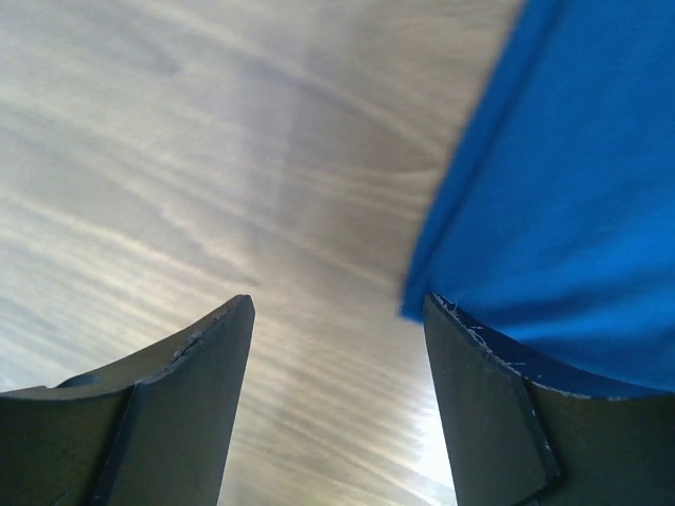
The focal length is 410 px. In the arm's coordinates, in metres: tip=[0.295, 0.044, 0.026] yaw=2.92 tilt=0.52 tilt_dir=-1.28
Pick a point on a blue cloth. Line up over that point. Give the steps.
Blue cloth: pixel (546, 237)
Going straight down, the gripper lands at: (346, 276)
Error right in the image ≈ 0.068 m
Error up in the image ≈ 0.025 m
Image right, in the arm's axes = (cos(yaw), sin(yaw)) = (cos(2.92), sin(2.92)) = (-0.976, 0.220)
Image up, in the arm's axes = (-sin(yaw), cos(yaw)) = (-0.220, -0.976)
Move = error right × image right + error up × image up = 0.068 × (-0.976, 0.220) + 0.025 × (-0.220, -0.976) = (-0.072, -0.009) m
Target = tip + move = (0.295, 0.044) + (-0.072, -0.009) = (0.223, 0.035) m
Length of the move = √((-0.072)² + (-0.009)²) = 0.073 m
Lined up before moving (within 0.02 m)? 0.073 ≥ 0.02, so no
